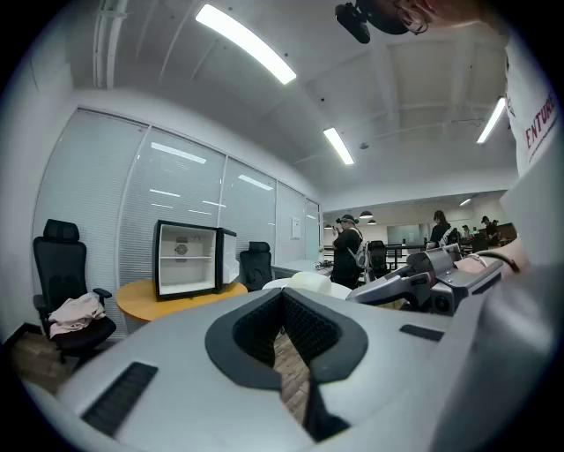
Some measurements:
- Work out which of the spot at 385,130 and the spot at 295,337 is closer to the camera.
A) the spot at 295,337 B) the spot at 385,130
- A
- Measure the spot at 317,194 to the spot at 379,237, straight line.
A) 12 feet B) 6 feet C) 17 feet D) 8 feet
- D
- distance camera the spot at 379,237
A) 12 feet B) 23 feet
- A
